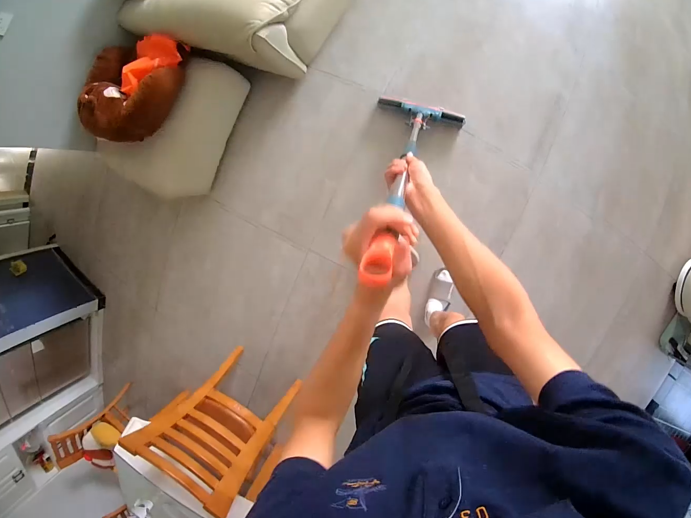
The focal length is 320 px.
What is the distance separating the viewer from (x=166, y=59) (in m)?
0.963

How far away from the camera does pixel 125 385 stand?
197.4 centimetres

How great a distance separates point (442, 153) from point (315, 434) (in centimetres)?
121.5

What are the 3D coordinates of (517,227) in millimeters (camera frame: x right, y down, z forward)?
(793, -149, 1336)

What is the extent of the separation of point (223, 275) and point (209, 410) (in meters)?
0.706

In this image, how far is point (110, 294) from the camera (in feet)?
6.193

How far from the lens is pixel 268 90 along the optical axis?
1371mm

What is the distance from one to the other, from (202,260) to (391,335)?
49.87 inches

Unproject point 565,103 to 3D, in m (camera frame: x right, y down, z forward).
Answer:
(1.045, -0.763, 1.150)

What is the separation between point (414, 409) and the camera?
0.494m

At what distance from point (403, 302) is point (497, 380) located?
55.7 centimetres

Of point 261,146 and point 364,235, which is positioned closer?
point 364,235

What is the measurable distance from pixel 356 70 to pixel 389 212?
1283mm

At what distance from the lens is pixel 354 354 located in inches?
16.45

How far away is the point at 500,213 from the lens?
133.8 centimetres

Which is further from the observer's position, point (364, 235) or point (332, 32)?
point (332, 32)

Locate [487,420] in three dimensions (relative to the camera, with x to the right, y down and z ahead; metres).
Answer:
(0.151, 0.176, 0.292)

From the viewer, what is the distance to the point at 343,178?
1.404m

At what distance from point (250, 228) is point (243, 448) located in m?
1.014

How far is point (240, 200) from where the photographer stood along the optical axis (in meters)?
1.525
